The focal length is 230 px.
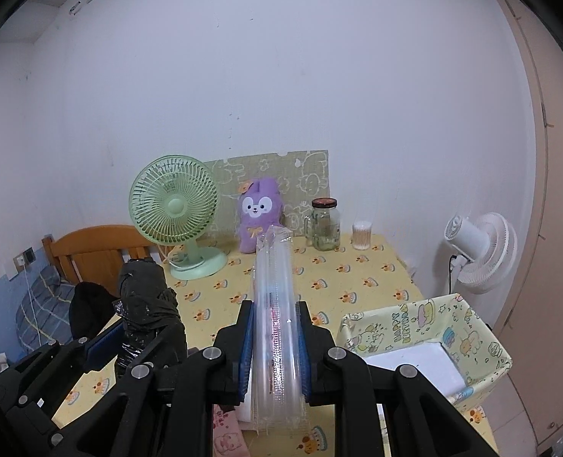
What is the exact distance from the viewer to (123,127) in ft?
2.215

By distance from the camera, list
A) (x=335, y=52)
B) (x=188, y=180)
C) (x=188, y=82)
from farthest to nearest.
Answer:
1. (x=188, y=82)
2. (x=335, y=52)
3. (x=188, y=180)

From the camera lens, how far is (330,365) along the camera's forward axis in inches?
2.71

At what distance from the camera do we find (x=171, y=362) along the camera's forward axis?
0.100m

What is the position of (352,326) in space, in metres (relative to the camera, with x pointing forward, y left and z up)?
(0.276, -0.094, -0.126)

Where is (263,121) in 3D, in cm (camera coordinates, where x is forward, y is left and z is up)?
(67.2, 5.1, 33.4)

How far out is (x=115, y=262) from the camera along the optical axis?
843 mm

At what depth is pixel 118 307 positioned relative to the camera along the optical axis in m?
0.120

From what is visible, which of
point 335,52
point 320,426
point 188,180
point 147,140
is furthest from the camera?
point 147,140

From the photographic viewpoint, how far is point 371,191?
72.7cm

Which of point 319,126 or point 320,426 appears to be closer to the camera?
point 320,426

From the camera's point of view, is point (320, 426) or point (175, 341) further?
point (320, 426)

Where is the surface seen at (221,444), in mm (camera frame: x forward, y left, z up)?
(180, 69, -252)

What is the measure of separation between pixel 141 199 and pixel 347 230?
0.630m

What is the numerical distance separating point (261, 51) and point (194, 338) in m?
0.800

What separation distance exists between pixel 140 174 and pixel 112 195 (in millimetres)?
498

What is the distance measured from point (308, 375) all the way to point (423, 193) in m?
0.829

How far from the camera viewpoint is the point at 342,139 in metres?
0.678

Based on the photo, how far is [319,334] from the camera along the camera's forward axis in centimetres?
8.7

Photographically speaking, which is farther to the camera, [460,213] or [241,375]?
[460,213]

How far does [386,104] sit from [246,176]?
1.702 ft

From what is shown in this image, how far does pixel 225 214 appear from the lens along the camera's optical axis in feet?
2.576

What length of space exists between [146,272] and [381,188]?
0.733 metres
